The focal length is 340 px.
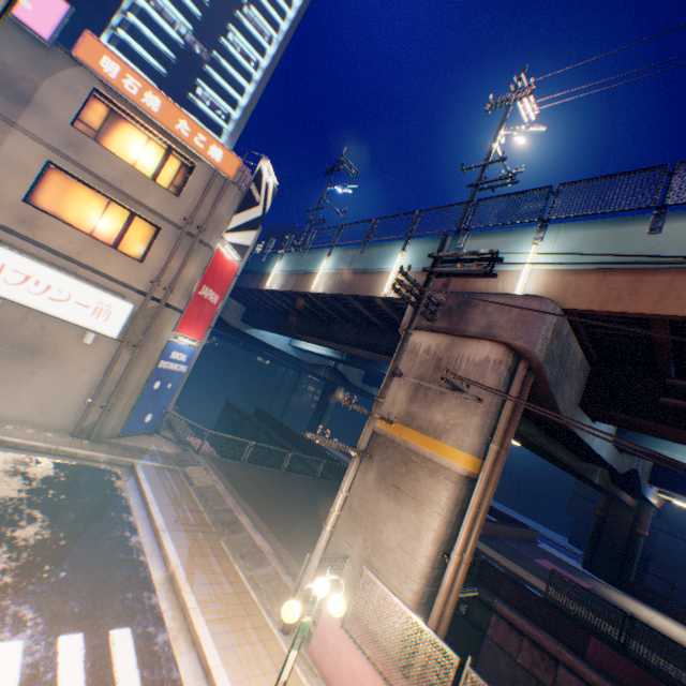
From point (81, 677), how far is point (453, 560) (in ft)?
22.7

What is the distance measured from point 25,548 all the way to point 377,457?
799 centimetres

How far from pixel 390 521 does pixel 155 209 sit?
44.7ft

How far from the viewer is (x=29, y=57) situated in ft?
34.7

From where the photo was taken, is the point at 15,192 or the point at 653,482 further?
the point at 653,482

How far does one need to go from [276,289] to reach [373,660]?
1720 cm

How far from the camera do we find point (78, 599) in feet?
20.9

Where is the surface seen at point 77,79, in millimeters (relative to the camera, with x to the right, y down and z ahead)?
(-8756, -8685, 11320)

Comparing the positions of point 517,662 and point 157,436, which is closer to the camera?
point 517,662

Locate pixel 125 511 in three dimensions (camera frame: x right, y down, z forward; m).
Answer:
(-6.12, 4.76, 9.67)

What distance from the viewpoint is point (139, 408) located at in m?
14.5

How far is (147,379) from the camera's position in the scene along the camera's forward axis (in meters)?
14.3

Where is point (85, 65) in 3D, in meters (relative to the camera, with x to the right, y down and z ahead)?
(-8.48, -9.12, 11.29)

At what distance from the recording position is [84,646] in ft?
18.3

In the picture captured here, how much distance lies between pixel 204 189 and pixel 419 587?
15.4 meters

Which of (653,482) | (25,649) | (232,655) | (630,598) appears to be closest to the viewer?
(25,649)

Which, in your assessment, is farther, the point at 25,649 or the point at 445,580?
the point at 445,580

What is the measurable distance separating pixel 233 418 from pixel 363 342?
2164 cm

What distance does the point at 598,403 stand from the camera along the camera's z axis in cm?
1015

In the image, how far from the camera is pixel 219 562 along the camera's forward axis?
8.88 meters

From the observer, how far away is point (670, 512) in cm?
3406

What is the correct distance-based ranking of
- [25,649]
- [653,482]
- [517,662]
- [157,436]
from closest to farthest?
[25,649] < [517,662] < [157,436] < [653,482]

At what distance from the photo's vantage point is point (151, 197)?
13.1 metres
